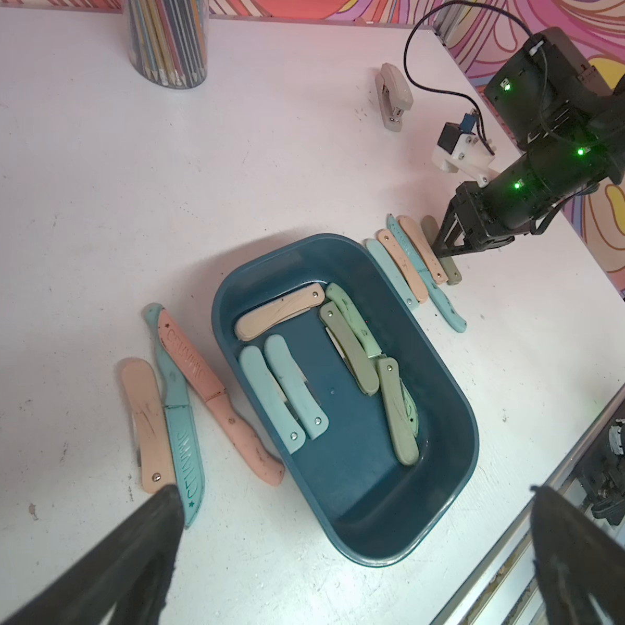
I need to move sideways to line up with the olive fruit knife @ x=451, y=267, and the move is 13.1 cm to the right.
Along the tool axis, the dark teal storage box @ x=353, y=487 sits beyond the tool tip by 14.7 cm.
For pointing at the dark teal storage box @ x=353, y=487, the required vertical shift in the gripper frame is down.
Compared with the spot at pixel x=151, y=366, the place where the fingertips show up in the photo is lower.
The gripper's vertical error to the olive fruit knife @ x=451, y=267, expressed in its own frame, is 7.4 cm down.
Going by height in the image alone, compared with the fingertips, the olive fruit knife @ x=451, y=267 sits higher.
